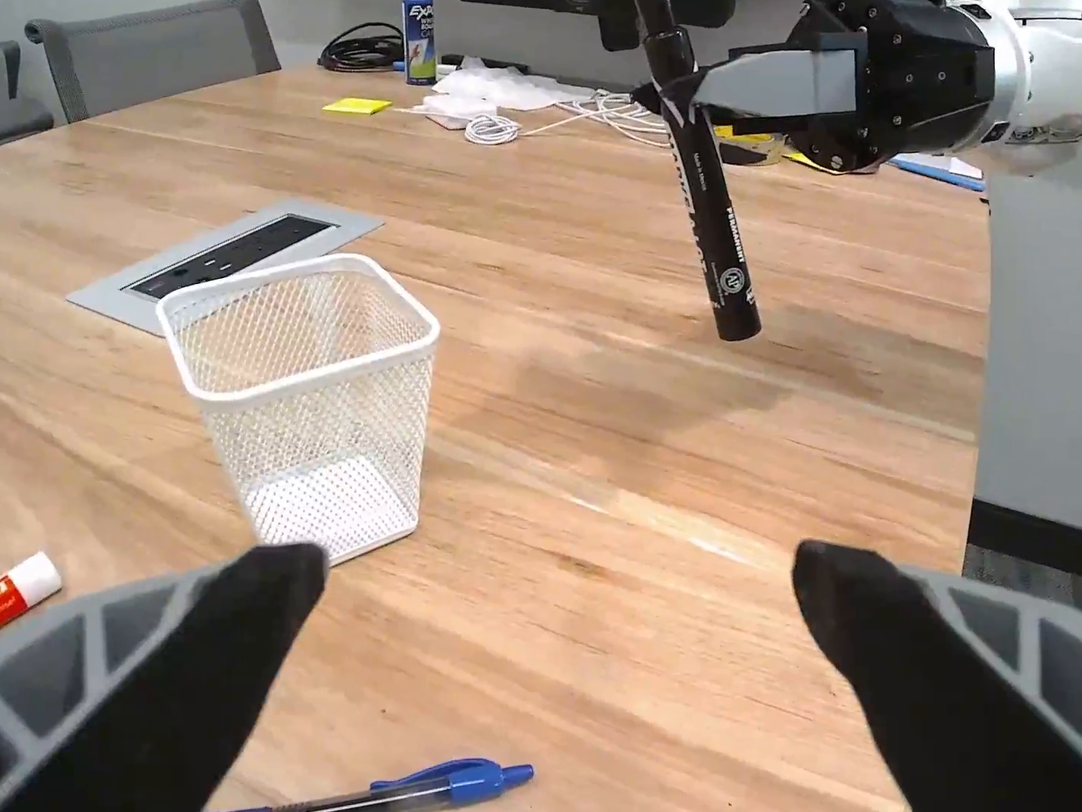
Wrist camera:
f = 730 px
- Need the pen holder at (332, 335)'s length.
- around 135 mm
